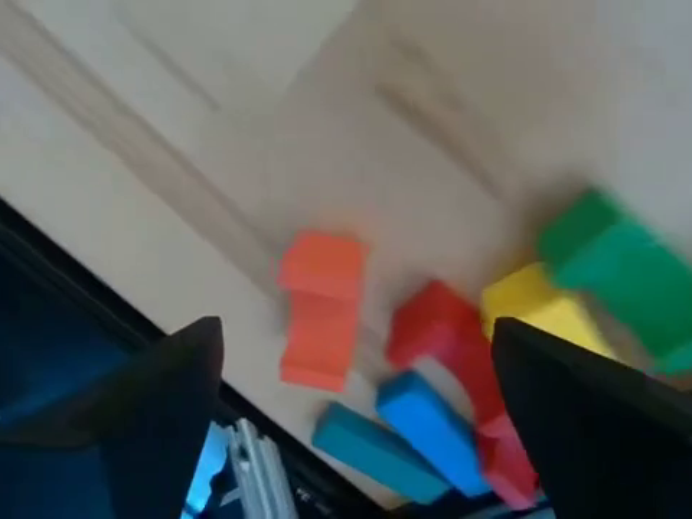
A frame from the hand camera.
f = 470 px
### From the camera's view, to catch the blue block at pixel (351, 437) before it topples sideways into the yellow-green block at pixel (524, 296), put the support on its right or left side?
right

### To approach the yellow-green block at pixel (524, 296) from the side away from the blue block at pixel (351, 437), do I come in from the right or left, in the camera view?
right

### Turn the image a quarter turn anticlockwise: which of the orange block at pixel (325, 257) or the blue block at pixel (351, 437) is then nearer the left-hand edge?
the orange block

